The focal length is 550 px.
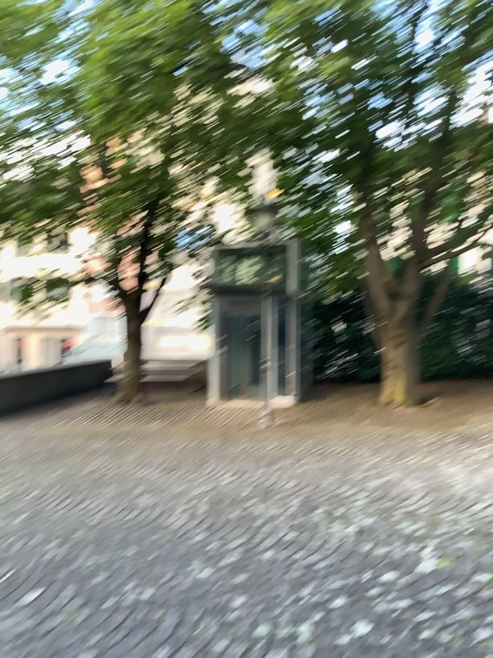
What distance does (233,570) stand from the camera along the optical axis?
3.22 metres

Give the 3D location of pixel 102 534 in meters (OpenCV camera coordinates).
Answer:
(-1.02, 1.53, 3.91)

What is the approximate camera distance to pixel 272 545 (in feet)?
11.7

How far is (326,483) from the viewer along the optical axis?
4.58 meters

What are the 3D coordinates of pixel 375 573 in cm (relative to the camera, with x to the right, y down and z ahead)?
(73, 142, 308)

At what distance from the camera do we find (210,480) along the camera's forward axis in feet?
15.9

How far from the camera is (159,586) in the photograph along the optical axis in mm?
3076

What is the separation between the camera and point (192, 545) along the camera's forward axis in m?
3.65

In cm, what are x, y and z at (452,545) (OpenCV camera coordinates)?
(126, 136, 332)

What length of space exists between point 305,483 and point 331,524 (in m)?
0.82

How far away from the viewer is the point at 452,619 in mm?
2492

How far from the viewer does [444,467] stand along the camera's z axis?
465 cm

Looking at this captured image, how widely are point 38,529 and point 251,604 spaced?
2069 mm

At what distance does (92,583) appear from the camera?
3.17 meters
